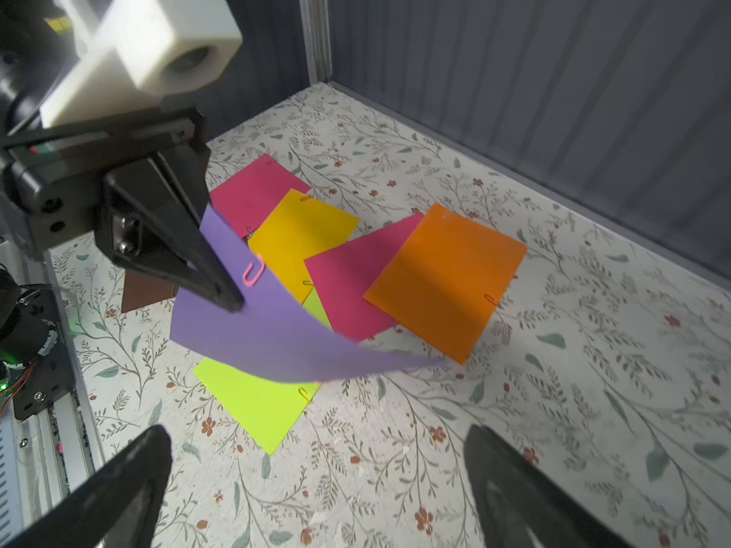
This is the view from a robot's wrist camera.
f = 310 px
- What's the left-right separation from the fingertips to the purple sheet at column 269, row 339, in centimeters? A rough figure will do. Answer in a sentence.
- To be in line with the purple sheet at column 269, row 339, the fingertips should slide 3 cm left.
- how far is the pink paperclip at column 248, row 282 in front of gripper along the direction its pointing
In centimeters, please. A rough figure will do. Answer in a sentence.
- For the fingertips to be even with the pink paperclip at column 248, row 282, the arm must advance 8 cm.
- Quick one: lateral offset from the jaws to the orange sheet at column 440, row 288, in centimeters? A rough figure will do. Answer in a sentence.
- The lateral move that lines the hand up with the orange sheet at column 440, row 288 is 16 cm right.
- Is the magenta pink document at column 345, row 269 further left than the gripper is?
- no
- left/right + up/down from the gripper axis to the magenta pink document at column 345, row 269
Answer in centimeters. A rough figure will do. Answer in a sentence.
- In the tool frame, pointing the fingers straight at the magenta pink document at column 345, row 269 calls for a shift of 3 cm right and 12 cm down.
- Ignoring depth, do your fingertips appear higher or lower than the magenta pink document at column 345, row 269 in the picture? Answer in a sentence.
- The fingertips are lower in the picture.
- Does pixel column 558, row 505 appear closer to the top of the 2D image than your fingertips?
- No.
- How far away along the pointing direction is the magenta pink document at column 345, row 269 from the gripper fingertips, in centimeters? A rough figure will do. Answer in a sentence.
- The forward offset of the magenta pink document at column 345, row 269 from the gripper's fingertips along the tool axis is 35 cm.
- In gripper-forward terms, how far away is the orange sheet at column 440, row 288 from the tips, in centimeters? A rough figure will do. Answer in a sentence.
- Depth-wise, along the approach, the orange sheet at column 440, row 288 lies in front of the fingers by 31 cm.
